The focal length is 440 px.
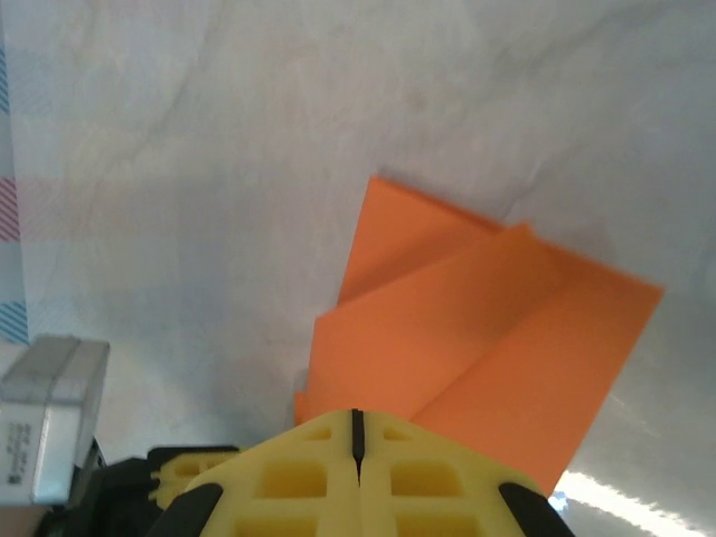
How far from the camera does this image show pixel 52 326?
50.0 cm

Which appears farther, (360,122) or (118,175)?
(118,175)

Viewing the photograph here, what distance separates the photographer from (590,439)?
0.383 ft

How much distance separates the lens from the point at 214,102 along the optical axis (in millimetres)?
227

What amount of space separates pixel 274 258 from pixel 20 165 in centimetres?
51.3

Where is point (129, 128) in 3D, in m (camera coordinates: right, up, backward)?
(-0.155, 0.099, -0.303)

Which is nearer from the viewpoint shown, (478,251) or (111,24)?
(478,251)

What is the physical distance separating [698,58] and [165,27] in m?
0.26

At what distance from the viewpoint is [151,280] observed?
0.30 metres

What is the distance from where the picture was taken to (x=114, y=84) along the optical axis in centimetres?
31.4

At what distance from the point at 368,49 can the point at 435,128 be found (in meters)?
0.04

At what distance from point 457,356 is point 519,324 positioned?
0.02 meters

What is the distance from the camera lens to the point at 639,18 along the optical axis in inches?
3.99

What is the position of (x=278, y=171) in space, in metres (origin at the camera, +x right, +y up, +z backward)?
(-0.033, 0.044, -0.197)

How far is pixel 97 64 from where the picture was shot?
33.3 centimetres

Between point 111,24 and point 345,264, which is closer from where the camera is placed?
point 345,264

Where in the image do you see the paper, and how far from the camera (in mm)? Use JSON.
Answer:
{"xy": [481, 324], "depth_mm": 131}

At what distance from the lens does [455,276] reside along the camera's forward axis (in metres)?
0.13
